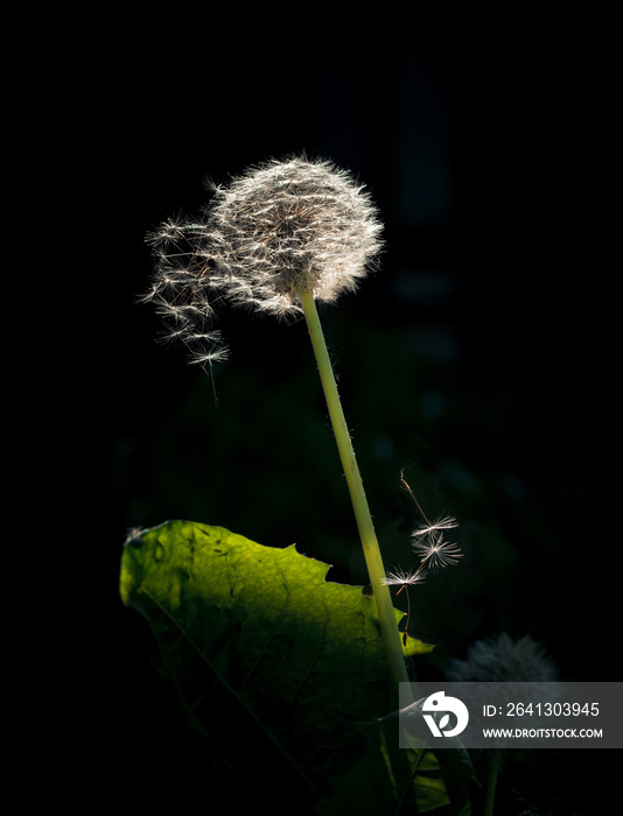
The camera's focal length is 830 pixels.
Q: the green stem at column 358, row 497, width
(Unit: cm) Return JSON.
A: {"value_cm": 0.4}
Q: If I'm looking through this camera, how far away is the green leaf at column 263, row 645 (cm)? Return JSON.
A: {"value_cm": 22.4}
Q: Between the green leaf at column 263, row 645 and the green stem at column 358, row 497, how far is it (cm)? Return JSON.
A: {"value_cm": 5.1}
